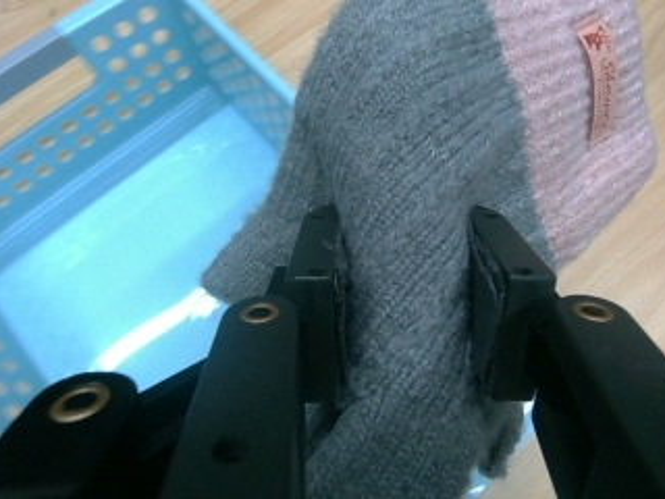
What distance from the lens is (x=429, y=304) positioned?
0.089m

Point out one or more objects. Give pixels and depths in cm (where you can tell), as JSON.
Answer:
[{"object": "light blue plastic basket", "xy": [55, 115], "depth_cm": 26.9}, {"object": "pink cuff", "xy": [580, 152]}]

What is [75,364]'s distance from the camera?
273 mm

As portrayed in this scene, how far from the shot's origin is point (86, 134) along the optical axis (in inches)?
11.41

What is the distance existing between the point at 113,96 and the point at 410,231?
26.1 centimetres

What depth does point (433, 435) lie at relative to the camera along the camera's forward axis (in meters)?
0.088

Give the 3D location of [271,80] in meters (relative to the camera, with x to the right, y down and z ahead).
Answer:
(-0.030, -0.084, 0.226)

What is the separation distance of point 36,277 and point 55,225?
34mm

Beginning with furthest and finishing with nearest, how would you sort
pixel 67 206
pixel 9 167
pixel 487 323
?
1. pixel 67 206
2. pixel 9 167
3. pixel 487 323

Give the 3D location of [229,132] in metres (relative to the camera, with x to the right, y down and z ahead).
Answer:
(-0.069, -0.080, 0.314)

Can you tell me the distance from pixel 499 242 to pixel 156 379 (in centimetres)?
23.6

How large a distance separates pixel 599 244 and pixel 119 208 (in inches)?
12.08

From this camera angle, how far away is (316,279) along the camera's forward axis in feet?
0.257

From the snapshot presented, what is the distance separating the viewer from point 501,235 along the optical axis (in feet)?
0.287

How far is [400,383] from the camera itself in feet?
0.289

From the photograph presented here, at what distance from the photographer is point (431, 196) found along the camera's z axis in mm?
91

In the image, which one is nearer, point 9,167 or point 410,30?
point 410,30

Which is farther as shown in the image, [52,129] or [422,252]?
[52,129]
